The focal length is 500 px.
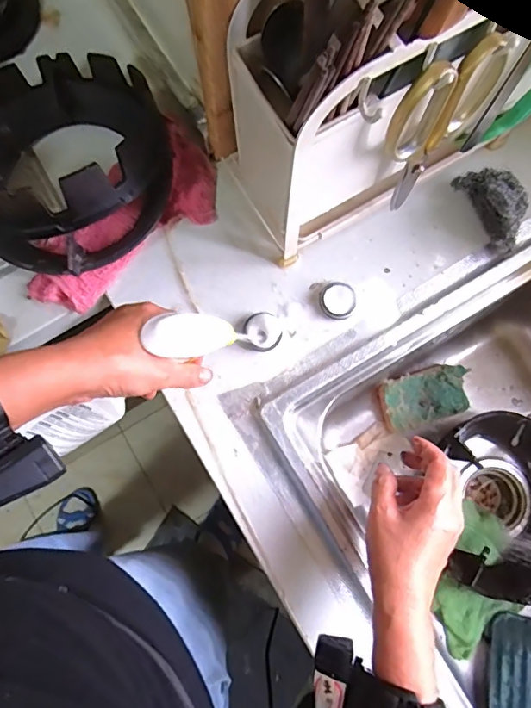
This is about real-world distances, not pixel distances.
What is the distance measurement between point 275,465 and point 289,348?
0.123 m

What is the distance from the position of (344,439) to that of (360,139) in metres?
0.414

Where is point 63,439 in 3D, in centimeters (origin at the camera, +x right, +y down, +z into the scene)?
(-18.7, 7.9, 46.0)

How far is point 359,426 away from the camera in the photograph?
0.685 metres

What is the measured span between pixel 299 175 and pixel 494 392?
482 millimetres

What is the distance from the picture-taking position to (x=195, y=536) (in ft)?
4.061

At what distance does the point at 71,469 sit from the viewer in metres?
1.291

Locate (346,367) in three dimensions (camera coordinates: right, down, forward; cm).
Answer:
(8.5, 1.4, 51.9)

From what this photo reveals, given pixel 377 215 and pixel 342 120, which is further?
pixel 377 215

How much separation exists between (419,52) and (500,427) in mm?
489

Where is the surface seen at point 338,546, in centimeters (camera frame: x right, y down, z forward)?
(7.1, 18.8, 48.5)

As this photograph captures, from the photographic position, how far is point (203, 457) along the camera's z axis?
1.669 feet

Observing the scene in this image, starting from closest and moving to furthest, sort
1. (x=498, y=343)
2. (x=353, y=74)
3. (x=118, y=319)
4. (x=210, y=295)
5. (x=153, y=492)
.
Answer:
(x=353, y=74) < (x=118, y=319) < (x=210, y=295) < (x=498, y=343) < (x=153, y=492)

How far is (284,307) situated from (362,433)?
24.4 cm

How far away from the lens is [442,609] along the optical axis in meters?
0.636

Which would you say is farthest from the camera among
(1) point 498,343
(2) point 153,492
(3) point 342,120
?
(2) point 153,492

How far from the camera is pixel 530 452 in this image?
645 millimetres

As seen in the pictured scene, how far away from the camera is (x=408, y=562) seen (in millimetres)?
387

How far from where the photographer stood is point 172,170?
1.810 ft

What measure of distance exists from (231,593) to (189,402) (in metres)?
0.878

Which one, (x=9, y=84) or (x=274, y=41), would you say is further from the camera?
(x=9, y=84)

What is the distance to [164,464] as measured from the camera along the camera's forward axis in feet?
4.081
